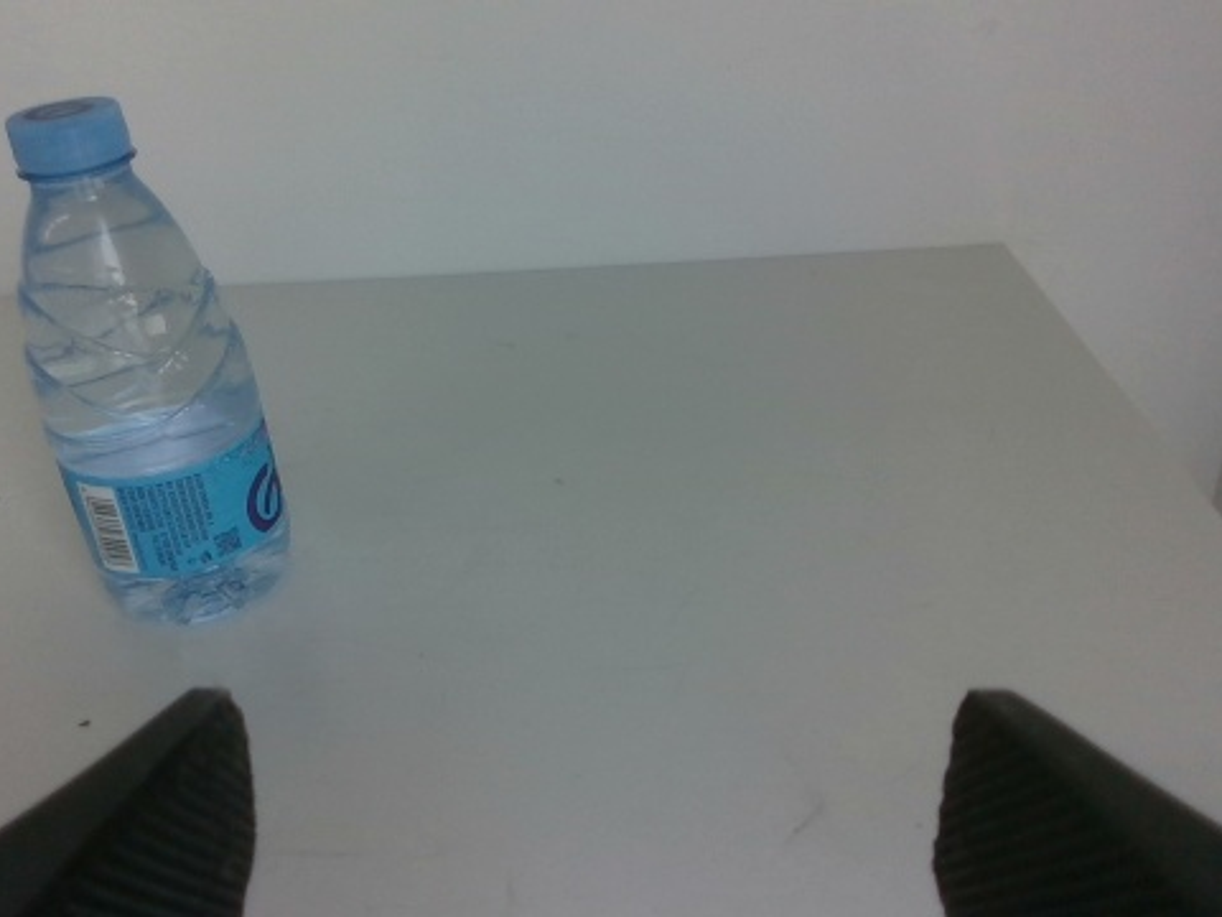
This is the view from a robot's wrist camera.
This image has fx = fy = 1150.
Q1. How wide do my fingers need to spread to hold the bottle?
A1. 6.1 centimetres

Q2. What does the bottle measure lengthwise?
A2. 16.6 centimetres

Q3. Checking: how far is the bottle from my camera right now?
A3. 33.7 centimetres

